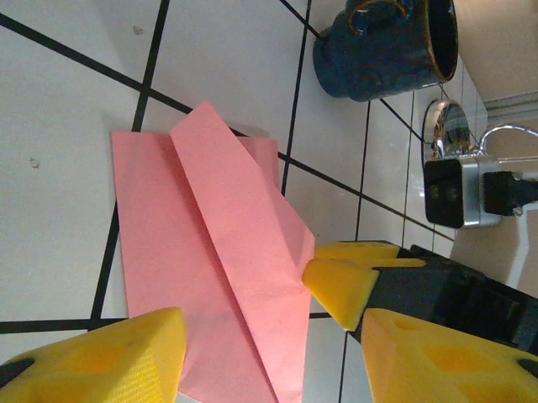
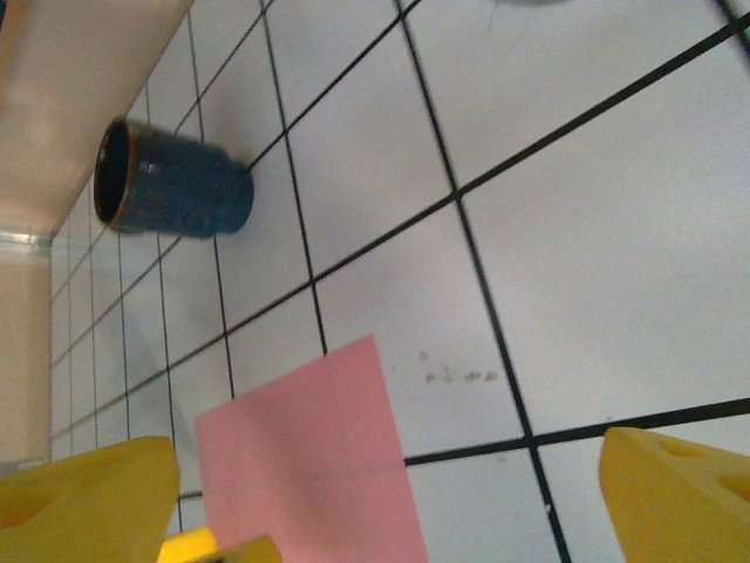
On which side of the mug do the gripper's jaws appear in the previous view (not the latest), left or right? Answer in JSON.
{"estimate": "left"}
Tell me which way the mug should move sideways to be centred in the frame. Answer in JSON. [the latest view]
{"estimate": "right"}
